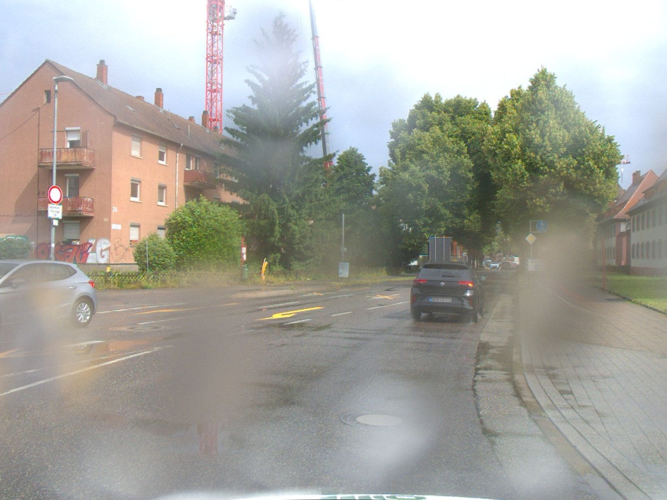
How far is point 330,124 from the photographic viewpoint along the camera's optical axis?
1949 inches

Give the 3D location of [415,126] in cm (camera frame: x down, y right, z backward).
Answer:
(-1192, 833, -6787)

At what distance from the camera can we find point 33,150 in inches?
1674

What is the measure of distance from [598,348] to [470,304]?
14.0ft

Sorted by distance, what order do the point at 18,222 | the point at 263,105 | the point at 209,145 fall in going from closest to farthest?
the point at 18,222
the point at 263,105
the point at 209,145

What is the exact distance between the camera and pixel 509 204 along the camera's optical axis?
36.1 meters

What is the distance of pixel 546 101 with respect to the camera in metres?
35.9

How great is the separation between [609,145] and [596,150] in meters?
1.55

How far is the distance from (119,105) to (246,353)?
3888 cm

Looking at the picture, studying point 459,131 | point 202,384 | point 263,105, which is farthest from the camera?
point 459,131

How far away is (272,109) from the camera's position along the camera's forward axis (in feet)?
158

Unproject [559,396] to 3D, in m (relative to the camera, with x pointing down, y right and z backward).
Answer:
(1.64, 2.65, -7.91)

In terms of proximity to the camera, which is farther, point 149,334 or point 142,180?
point 142,180

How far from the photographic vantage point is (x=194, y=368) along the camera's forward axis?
9362 millimetres

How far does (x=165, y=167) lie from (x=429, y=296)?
3415 cm

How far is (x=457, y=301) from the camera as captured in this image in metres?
16.8

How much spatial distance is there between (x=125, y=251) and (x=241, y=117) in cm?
1223

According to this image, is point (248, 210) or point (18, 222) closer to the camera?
point (18, 222)

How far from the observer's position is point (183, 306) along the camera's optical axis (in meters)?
22.1

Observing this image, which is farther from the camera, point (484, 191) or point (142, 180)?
point (484, 191)

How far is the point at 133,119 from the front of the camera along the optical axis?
44.8 m

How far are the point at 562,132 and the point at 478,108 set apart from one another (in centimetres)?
3837

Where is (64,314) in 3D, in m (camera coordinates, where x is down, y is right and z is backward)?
(1.30, -5.72, -14.35)
